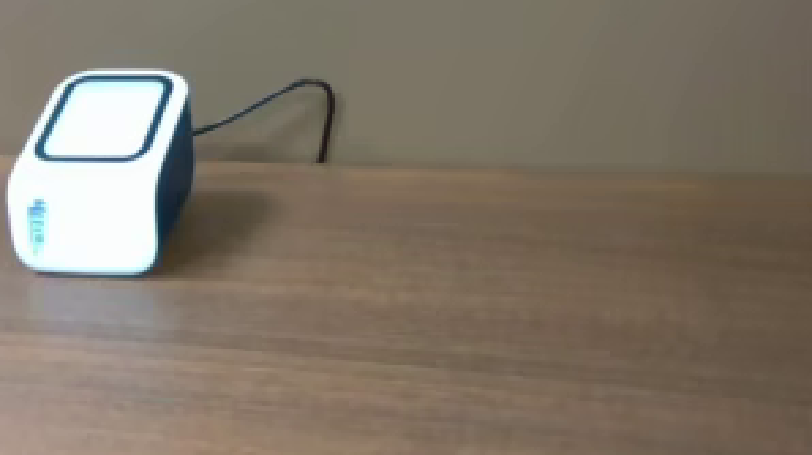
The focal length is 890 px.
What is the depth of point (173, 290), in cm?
49.7
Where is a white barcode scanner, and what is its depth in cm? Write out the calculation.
Pixel: (104, 164)
Edge pixels: (12, 173), (192, 173)
Size in the image = 192 - 12 = 180 px
True size ≈ 10.3 cm
Depth = focal length · true size / size in the image = 890 · 10.3 / 180 = 50.9 cm
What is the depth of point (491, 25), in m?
0.585
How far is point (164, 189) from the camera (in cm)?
50.8
